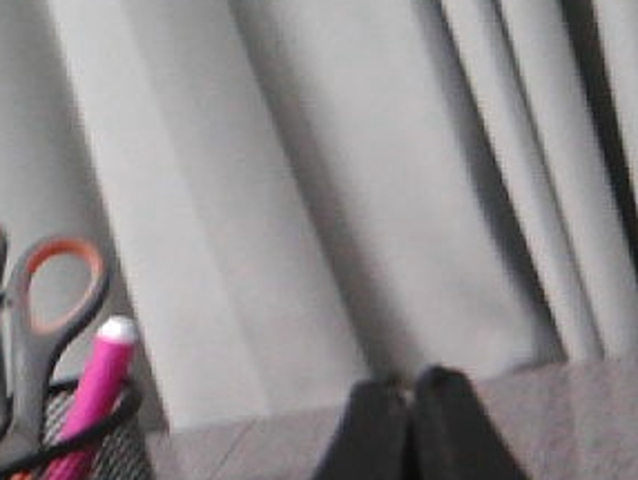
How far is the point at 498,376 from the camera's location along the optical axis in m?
0.663

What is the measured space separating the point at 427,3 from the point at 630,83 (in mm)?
122

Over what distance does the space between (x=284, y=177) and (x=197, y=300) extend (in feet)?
0.293

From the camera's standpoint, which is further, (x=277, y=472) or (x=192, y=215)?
(x=192, y=215)

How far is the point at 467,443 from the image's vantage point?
9.5cm

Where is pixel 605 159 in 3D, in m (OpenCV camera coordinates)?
(0.163, -0.045, 0.610)

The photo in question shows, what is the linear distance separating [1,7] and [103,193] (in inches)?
5.03

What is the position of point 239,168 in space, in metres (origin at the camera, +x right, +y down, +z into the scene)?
(-0.046, -0.041, 0.635)

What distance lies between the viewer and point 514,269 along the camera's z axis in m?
0.641

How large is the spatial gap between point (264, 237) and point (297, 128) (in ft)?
0.230

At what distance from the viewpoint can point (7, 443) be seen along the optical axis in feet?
1.480

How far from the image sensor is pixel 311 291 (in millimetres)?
652

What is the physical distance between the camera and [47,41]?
0.674 metres

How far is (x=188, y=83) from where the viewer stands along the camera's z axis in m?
0.623

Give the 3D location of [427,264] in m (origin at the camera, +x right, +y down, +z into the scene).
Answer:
(0.065, 0.015, 0.656)

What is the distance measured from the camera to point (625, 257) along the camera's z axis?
0.610 m

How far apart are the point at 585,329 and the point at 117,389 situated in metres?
0.287

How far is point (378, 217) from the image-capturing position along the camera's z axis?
66.0 cm

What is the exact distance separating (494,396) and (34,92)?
333 mm
